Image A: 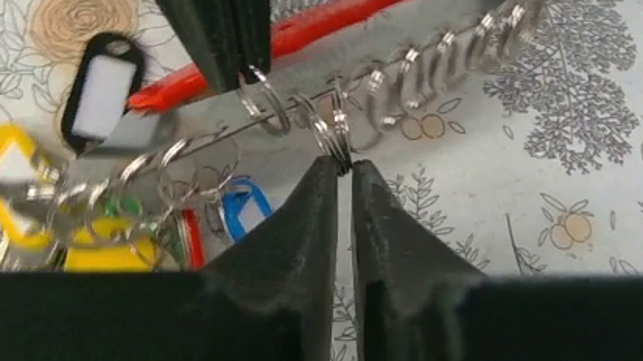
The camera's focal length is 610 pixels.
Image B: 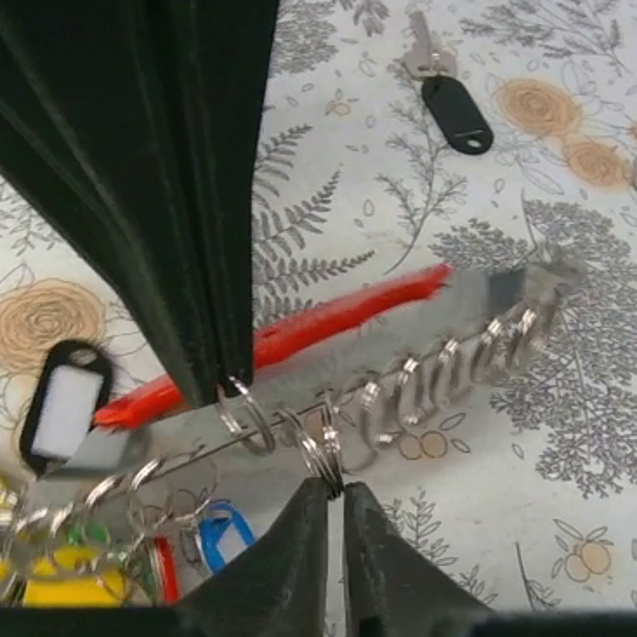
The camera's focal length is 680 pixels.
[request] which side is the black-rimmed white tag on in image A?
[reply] left
